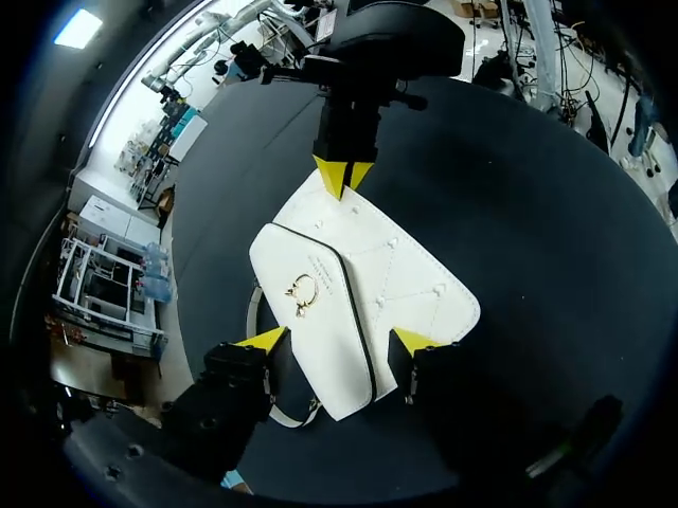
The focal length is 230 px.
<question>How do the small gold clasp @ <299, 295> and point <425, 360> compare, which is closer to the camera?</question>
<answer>That's point <425, 360>.</answer>
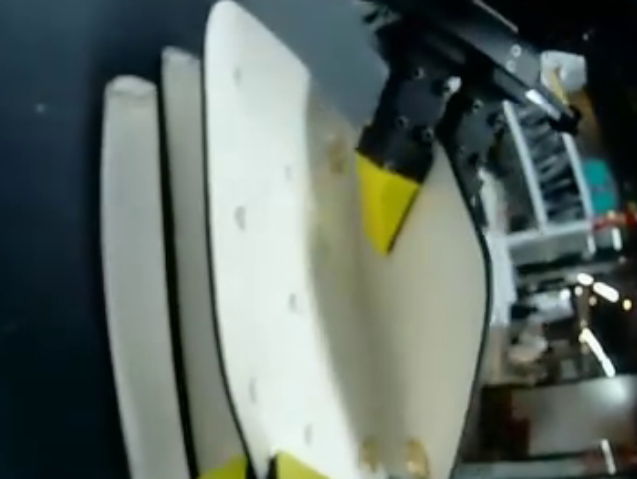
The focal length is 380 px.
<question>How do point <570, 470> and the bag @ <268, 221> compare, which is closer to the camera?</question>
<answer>That's the bag @ <268, 221>.</answer>
